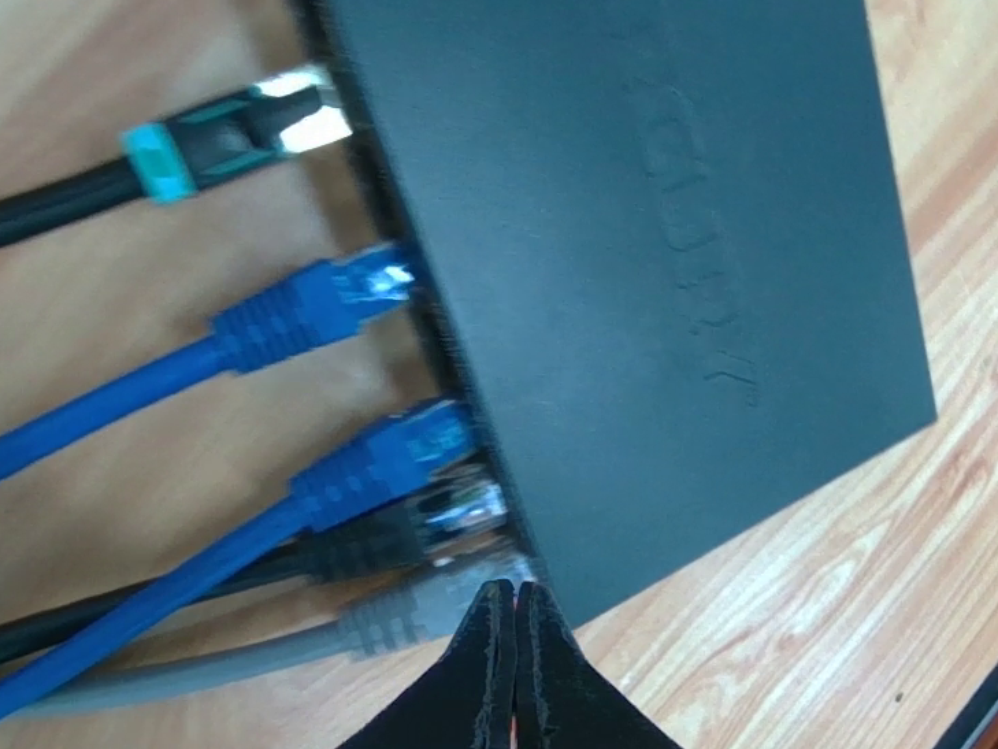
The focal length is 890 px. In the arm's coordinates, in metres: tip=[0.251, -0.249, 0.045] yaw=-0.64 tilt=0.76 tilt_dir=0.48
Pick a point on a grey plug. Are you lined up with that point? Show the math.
Grey plug: pixel (425, 605)
Going straight down, the gripper lands at: (465, 572)
Error right in the image ~ -0.008 m
Error up in the image ~ -0.006 m
Image right, in the arm's axes = (cos(yaw), sin(yaw)) = (cos(-0.64), sin(-0.64)) = (0.802, -0.597)
Image up, in the arm's axes = (-sin(yaw), cos(yaw)) = (0.597, 0.802)
Move = error right * image right + error up * image up = -0.008 * (0.802, -0.597) + (-0.006) * (0.597, 0.802) = (-0.010, 0.000) m
New position = tip + move = (0.251, -0.249) + (-0.010, 0.000) = (0.241, -0.249) m
Length of the move = sqrt((-0.010)**2 + 0.000**2) = 0.010 m
Lined up (within 0.02 m)? 0.010 < 0.02, so yes
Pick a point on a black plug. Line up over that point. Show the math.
Black plug: pixel (403, 522)
Going straight down, the gripper lands at: (465, 572)
Error right in the image ~ -0.013 m
Error up in the image ~ 0.012 m
Image right, in the arm's axes = (cos(yaw), sin(yaw)) = (cos(-0.64), sin(-0.64)) = (0.802, -0.597)
Image up, in the arm's axes = (-sin(yaw), cos(yaw)) = (0.597, 0.802)
Move = error right * image right + error up * image up = -0.013 * (0.802, -0.597) + 0.012 * (0.597, 0.802) = (-0.003, 0.017) m
New position = tip + move = (0.251, -0.249) + (-0.003, 0.017) = (0.248, -0.232) m
Length of the move = sqrt((-0.003)**2 + 0.017**2) = 0.017 m
Lined up to begin with (within 0.02 m)? 0.017 < 0.02, so yes
